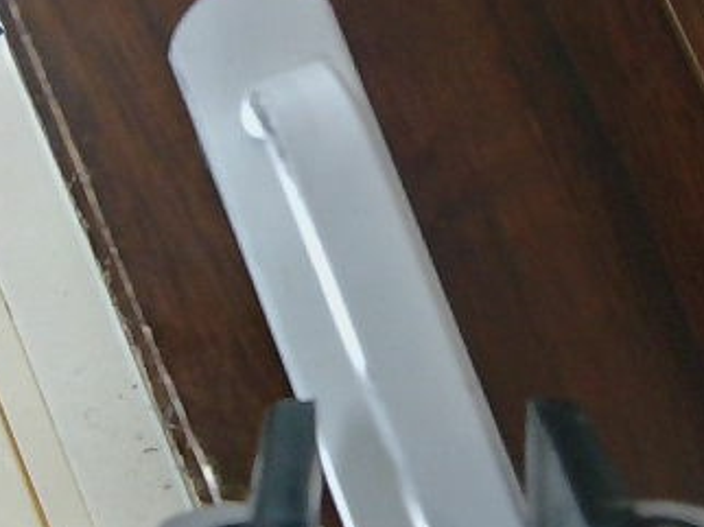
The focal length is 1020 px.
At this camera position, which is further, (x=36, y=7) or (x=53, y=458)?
(x=53, y=458)

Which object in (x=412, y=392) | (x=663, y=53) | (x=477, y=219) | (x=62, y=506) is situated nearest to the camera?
(x=412, y=392)

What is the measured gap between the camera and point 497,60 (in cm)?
18.9

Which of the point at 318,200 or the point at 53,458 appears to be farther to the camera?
the point at 53,458

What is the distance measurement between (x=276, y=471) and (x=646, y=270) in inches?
8.25

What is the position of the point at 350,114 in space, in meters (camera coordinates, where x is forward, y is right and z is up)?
(0.159, 0.000, 0.023)

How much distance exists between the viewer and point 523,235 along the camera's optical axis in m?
0.193

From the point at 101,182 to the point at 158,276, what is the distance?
1.9 cm

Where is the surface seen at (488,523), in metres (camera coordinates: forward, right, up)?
(0.154, 0.020, -0.038)

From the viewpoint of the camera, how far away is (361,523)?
6.46 inches

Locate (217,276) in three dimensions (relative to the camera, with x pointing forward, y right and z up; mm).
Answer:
(178, -23, -2)

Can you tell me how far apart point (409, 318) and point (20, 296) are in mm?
174

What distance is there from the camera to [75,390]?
29.8 centimetres

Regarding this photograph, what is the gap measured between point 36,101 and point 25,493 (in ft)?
0.366

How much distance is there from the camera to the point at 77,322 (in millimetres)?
299

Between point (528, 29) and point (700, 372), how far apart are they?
0.117m

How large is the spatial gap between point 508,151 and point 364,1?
39mm

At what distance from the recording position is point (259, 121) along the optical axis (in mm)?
162

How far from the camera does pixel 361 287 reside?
0.158m

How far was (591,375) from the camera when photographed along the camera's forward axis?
204 millimetres

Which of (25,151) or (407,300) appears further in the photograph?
(25,151)

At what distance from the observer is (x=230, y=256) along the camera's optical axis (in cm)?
17.8

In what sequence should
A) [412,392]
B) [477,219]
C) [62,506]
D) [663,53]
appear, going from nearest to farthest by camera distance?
[412,392] < [477,219] < [62,506] < [663,53]
